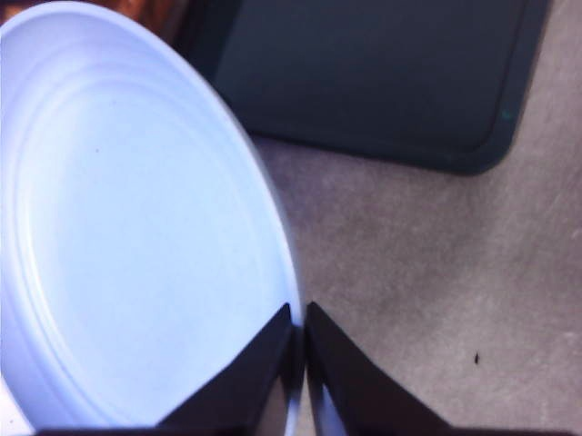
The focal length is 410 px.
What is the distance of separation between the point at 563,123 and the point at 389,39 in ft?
0.400

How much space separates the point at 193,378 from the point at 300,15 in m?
0.267

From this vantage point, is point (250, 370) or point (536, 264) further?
point (536, 264)

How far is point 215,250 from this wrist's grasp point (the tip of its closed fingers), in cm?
3.9

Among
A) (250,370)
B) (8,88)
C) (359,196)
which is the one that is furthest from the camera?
(359,196)

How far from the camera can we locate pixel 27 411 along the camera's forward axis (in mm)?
185

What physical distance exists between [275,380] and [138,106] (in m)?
0.106

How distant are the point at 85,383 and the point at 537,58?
0.306 meters

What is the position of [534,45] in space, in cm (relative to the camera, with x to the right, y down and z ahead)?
(14.3, -10.4, 24.9)

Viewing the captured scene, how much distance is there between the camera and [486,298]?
0.766ft

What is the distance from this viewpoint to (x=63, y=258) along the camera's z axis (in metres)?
0.187

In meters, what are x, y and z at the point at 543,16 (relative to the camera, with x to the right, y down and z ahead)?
(0.150, -0.123, 0.251)

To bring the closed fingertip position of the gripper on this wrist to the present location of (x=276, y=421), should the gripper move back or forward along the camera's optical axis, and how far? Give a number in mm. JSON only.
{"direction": "back", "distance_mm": 37}

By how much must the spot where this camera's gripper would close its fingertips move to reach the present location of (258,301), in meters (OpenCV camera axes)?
(-0.014, -0.002, 0.012)

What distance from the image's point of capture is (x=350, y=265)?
26.2 cm

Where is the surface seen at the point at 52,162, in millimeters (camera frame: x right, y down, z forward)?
(-105, -23, 176)

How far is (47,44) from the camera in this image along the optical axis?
0.468 feet

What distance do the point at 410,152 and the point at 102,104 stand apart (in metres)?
0.180

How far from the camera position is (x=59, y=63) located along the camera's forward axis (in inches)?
5.83

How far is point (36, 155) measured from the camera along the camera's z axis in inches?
7.00

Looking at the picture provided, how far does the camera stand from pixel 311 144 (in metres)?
0.286

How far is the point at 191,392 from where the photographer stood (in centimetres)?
15.8

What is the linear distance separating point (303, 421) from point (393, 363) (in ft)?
0.216

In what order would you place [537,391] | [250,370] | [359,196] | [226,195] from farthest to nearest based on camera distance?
1. [359,196]
2. [537,391]
3. [226,195]
4. [250,370]

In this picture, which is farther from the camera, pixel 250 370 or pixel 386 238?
pixel 386 238

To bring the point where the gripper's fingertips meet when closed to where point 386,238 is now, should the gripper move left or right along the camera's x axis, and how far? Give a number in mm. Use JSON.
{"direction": "right", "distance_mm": 55}

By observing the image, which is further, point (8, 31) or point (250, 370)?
point (8, 31)
